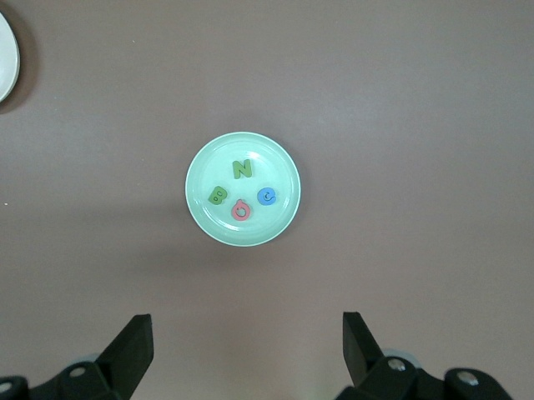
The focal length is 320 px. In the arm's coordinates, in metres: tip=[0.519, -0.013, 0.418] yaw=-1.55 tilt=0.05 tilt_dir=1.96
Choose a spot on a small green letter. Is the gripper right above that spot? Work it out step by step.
Small green letter: at (239, 168)
Going straight down, the gripper lands at: (271, 203)
Offset right in the image ≈ -0.055 m
Offset up in the image ≈ 0.062 m
Image right, in the arm's axes = (cos(yaw), sin(yaw)) = (cos(-1.55), sin(-1.55)) = (0.021, -1.000)
Image up, in the arm's axes = (-sin(yaw), cos(yaw)) = (1.000, 0.021)
Move = offset right × image right + offset up × image up = -0.055 × (0.021, -1.000) + 0.062 × (1.000, 0.021) = (0.061, 0.056) m
Goal = tip + move = (0.519, -0.013) + (0.061, 0.056) = (0.580, 0.043) m
Distance to move = √(0.061² + 0.056²) = 0.083 m
Lined up (within 0.02 m)? 0.083 ≥ 0.02, so no
